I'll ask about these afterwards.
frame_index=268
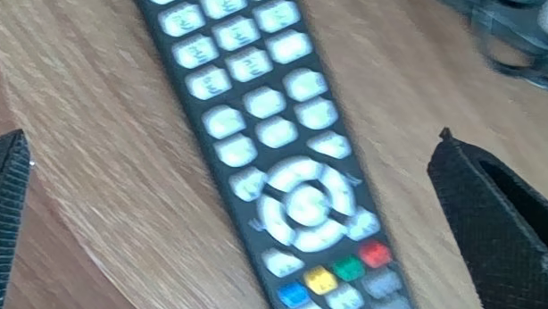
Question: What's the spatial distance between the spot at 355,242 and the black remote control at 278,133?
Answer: They're about 4.7 centimetres apart.

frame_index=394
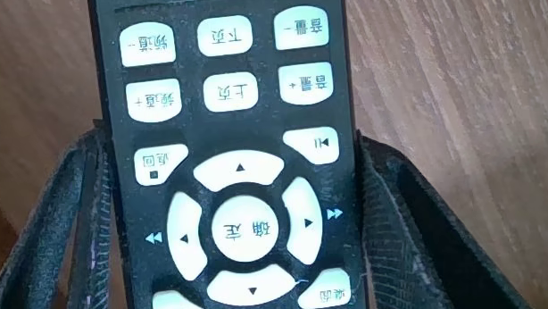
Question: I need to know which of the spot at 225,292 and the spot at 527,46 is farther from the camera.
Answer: The spot at 527,46 is farther.

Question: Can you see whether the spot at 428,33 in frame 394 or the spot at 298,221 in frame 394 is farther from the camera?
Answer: I'd go with the spot at 428,33 in frame 394.

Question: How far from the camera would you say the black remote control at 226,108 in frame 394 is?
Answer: The black remote control at 226,108 in frame 394 sits about 10.7 centimetres away.

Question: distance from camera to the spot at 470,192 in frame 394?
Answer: It's 20.5 centimetres away.

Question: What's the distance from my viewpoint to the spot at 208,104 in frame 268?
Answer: Roughly 18.8 centimetres from the viewpoint.

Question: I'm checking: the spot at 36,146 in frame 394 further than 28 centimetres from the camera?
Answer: No.

